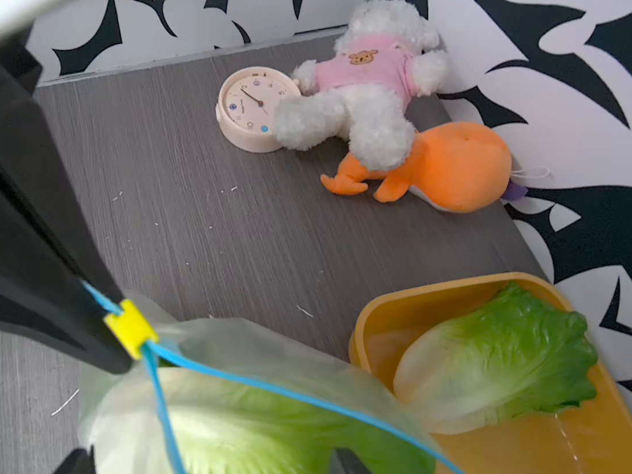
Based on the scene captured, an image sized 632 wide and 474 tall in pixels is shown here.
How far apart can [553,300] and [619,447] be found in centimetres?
13.7

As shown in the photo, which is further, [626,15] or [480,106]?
[480,106]

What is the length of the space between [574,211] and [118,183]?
58.6cm

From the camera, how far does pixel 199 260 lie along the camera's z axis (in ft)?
1.571

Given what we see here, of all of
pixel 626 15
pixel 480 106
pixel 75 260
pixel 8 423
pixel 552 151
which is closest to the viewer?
pixel 75 260

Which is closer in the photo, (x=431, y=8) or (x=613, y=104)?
(x=613, y=104)

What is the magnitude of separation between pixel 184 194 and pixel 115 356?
17.14 inches

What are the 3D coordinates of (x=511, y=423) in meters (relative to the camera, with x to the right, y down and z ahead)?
(0.208, 0.195, 0.492)

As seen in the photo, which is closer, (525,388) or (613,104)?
(525,388)

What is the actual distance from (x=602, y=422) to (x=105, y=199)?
607mm

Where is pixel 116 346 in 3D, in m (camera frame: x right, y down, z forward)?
(-0.060, 0.031, 0.105)

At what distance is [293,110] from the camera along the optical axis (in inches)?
19.68

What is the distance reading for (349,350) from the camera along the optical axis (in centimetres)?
46.0

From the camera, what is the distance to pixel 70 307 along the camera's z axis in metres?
0.094

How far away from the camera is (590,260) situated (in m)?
0.564

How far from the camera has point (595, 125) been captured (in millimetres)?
533

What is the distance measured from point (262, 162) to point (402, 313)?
0.871 ft

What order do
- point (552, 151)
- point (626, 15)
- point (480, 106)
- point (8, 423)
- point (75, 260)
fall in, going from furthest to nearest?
1. point (480, 106)
2. point (552, 151)
3. point (626, 15)
4. point (8, 423)
5. point (75, 260)

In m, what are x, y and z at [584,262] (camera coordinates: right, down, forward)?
(0.316, 0.030, 0.570)

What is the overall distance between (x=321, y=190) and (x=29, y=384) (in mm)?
432

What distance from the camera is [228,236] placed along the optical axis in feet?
1.649

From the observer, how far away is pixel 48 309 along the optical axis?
0.297ft

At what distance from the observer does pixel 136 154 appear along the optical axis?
0.520m
